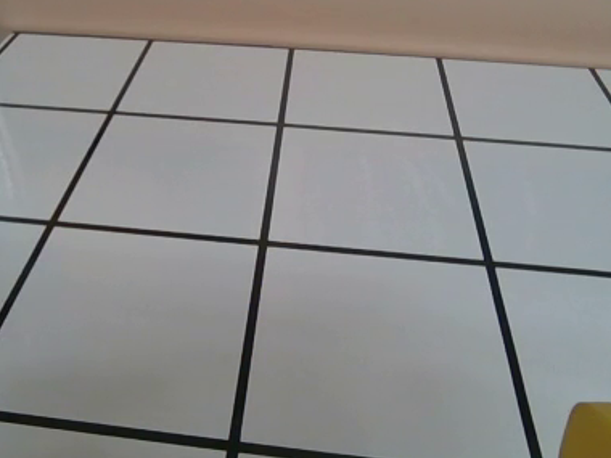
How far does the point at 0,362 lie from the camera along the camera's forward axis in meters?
0.228

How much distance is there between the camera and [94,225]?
28.8 centimetres

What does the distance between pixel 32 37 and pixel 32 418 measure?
0.313 meters

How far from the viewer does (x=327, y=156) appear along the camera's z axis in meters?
0.342

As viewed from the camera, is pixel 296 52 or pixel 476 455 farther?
pixel 296 52

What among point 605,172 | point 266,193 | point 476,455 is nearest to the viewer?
point 476,455

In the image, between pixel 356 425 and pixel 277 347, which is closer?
pixel 356 425

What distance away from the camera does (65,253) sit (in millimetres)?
274

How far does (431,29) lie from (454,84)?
72mm

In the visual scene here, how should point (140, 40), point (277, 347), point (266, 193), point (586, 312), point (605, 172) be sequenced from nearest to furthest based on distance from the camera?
1. point (277, 347)
2. point (586, 312)
3. point (266, 193)
4. point (605, 172)
5. point (140, 40)

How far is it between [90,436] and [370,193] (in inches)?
6.93

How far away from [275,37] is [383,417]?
1.062 feet

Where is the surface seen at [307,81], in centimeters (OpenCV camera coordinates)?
(0.1, -9.4, 40.5)

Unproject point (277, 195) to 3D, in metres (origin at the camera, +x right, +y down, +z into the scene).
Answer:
(-0.014, -0.017, 0.316)

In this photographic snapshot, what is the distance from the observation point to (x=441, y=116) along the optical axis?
1.251ft

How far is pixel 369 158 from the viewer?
0.345 meters

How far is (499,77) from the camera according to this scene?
422 millimetres

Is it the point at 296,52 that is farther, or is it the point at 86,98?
the point at 296,52

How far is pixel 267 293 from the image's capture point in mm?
265

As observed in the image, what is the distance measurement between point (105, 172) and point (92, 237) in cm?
5.0

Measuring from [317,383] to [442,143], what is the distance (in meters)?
0.176

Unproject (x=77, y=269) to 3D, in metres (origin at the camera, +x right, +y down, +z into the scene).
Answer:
(-0.098, 0.017, 0.267)

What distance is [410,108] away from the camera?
1.266 ft
